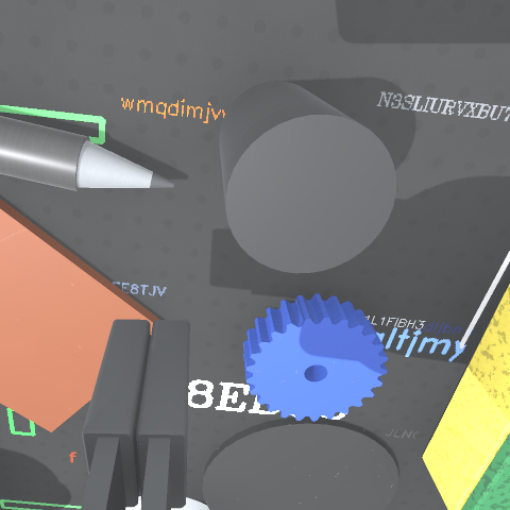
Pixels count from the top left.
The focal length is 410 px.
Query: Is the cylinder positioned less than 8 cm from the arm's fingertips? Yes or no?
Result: Yes
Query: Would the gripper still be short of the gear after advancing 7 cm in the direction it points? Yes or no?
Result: No
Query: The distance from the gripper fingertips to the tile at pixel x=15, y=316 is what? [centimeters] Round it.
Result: Close to 9 cm.
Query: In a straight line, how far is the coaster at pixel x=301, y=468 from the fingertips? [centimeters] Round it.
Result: approx 15 cm
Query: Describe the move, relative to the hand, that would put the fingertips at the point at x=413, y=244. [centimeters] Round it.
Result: 9 cm to the right, 0 cm up and 5 cm forward to get there.
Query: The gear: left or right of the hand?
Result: Right for the gear.
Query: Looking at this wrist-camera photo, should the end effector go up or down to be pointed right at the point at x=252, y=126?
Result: Shift up, then it points at the point at x=252, y=126.
